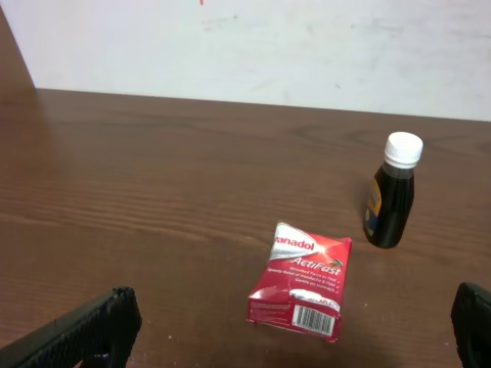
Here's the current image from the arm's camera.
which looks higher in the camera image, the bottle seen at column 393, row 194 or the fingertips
The bottle seen at column 393, row 194
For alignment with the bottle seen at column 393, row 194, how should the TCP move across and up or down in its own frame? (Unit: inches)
3.6 in to the right; 2.5 in down
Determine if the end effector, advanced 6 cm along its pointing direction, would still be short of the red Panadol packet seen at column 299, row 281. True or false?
True
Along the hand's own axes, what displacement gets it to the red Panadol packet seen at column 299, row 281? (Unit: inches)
0.4 in to the right; 4.0 in down; 4.8 in forward
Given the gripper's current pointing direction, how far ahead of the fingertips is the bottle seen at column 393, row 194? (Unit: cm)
Roughly 18.5 cm
